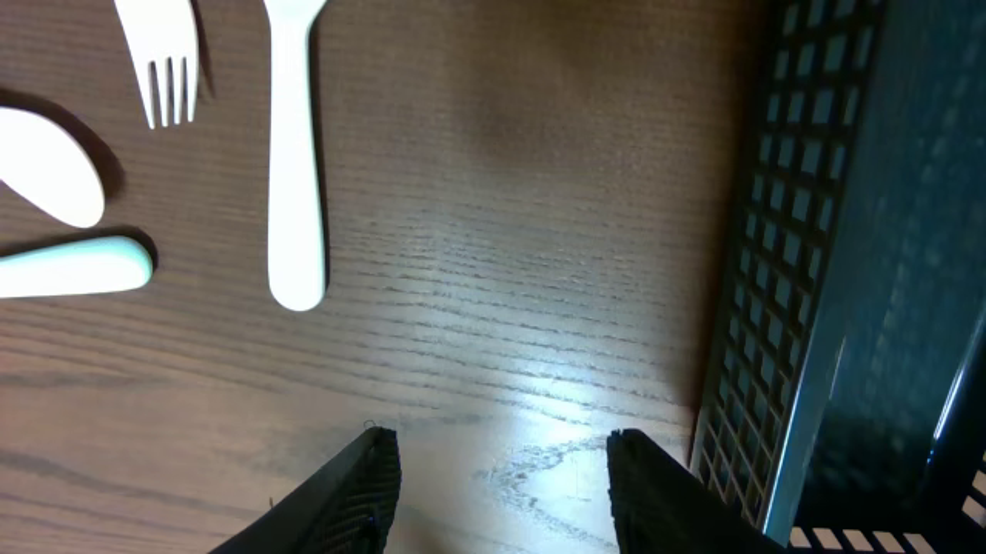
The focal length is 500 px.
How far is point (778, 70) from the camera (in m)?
0.150
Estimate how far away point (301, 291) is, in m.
0.198
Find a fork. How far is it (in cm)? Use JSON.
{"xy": [170, 51], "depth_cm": 17.3}
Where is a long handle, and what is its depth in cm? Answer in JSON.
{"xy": [296, 240], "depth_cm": 19.1}
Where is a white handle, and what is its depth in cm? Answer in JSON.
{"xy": [94, 266], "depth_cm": 19.6}
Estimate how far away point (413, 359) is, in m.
0.212
